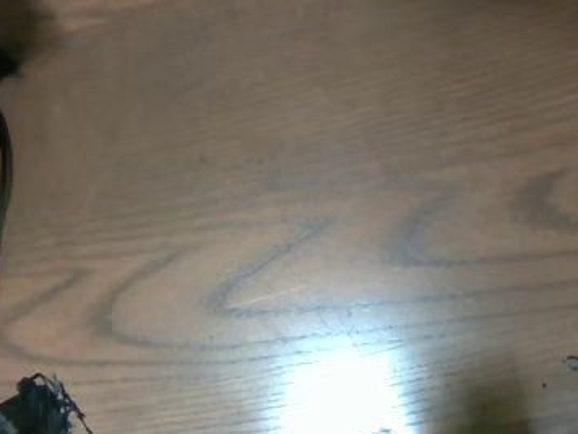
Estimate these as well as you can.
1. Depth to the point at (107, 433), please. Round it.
42 centimeters
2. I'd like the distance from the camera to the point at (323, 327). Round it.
38 centimeters
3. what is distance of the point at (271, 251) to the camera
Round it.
38 centimeters
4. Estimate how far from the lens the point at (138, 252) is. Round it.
41 centimeters
